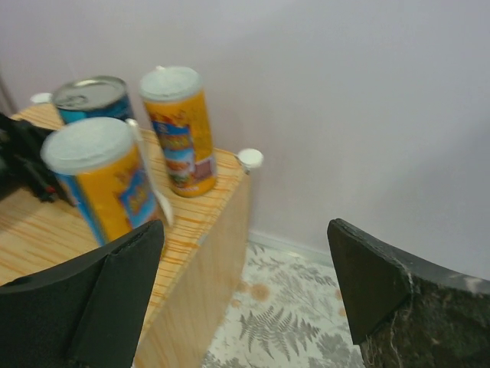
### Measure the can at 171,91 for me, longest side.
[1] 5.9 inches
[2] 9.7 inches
1

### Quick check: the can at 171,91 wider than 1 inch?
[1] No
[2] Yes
2

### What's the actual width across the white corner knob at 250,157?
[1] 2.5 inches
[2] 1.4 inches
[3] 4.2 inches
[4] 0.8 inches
2

